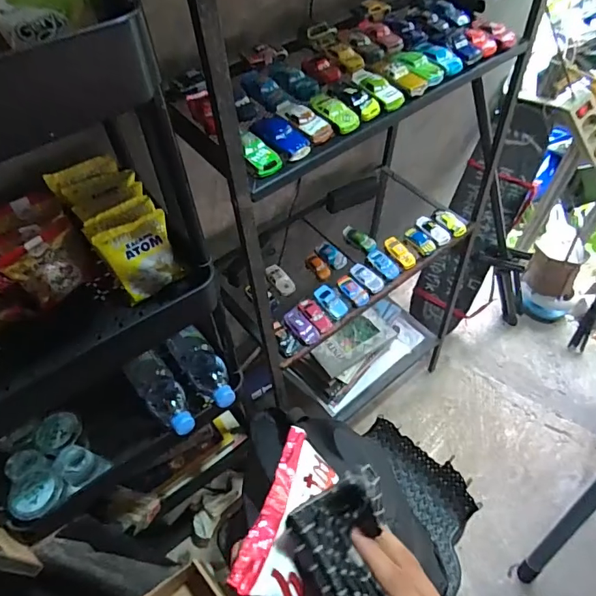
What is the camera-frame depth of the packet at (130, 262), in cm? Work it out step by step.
Edge pixels: (124, 224), (153, 295)
Actual size across the line of sight: about 10.0 cm
Apparent size = sqrt((153 - 124)^2 + (295 - 224)^2) = 77 px
Focal length: about 450 px
Depth = focal length * actual size / apparent size = 450 * 10.0 / 77 = 58.4 cm
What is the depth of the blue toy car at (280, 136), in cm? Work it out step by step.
Edge pixels: (260, 119), (306, 156)
Actual size across the line of sight: about 7.5 cm
Apparent size = sqrt((306 - 260)^2 + (156 - 119)^2) = 59 px
Depth = focal length * actual size / apparent size = 450 * 7.5 / 59 = 57.2 cm
